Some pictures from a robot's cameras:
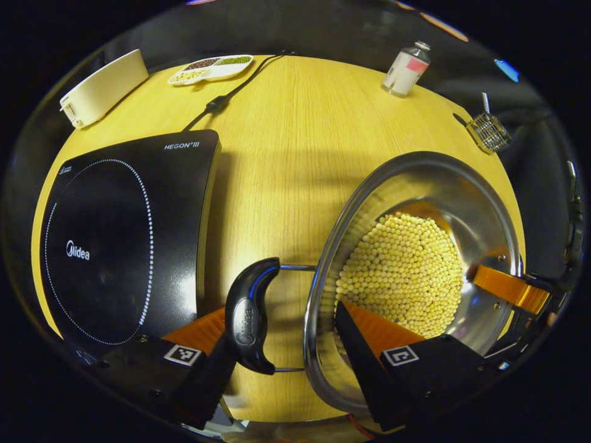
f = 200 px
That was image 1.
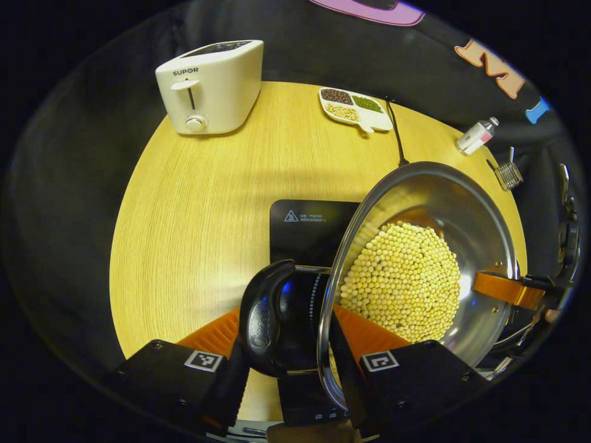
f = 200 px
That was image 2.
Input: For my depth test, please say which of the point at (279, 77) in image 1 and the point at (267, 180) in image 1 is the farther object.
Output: point at (279, 77) in image 1
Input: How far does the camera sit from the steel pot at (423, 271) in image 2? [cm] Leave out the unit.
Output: 16.5
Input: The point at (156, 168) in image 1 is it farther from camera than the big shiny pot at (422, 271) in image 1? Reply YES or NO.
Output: NO
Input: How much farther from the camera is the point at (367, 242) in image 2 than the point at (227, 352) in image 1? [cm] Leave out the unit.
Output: 9.2
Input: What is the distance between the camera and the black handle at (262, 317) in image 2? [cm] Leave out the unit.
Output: 9.3
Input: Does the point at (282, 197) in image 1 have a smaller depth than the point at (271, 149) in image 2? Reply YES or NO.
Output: YES
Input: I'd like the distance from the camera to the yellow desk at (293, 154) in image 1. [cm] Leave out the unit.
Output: 19.3
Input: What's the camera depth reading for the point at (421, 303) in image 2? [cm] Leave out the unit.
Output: 15.4
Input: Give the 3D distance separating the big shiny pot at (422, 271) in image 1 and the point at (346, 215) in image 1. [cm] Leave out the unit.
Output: 13.2
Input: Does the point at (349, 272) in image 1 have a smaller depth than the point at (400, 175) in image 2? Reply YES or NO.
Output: NO
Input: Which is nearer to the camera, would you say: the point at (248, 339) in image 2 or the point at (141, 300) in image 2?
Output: point at (248, 339) in image 2
